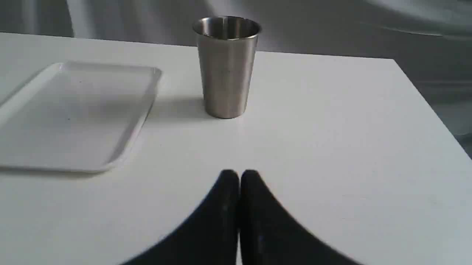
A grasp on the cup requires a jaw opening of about 7.0 cm.
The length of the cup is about 13.8 cm.
